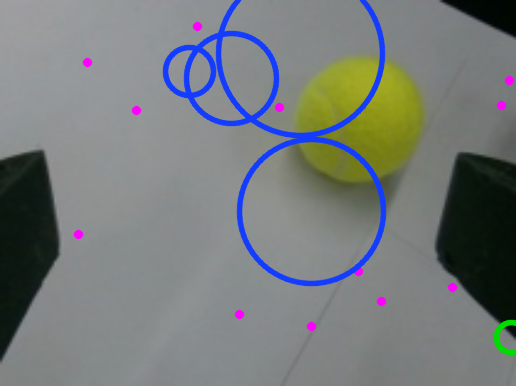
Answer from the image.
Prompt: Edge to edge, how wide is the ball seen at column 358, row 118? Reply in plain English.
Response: Roughly 6.4 centimeters.

